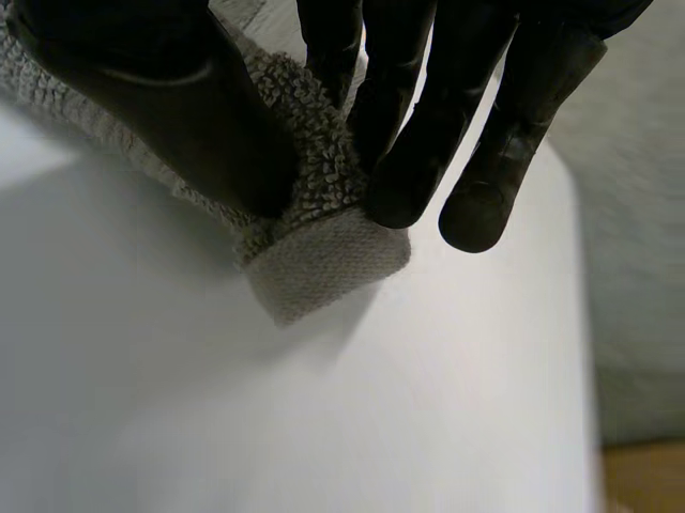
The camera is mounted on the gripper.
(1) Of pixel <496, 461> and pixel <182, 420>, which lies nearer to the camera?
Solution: Pixel <182, 420>.
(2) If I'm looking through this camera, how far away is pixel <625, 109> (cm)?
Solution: Roughly 54.8 centimetres.
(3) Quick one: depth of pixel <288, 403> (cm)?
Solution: Roughly 15.7 centimetres.
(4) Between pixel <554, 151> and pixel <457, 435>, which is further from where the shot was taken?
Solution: Pixel <554, 151>.
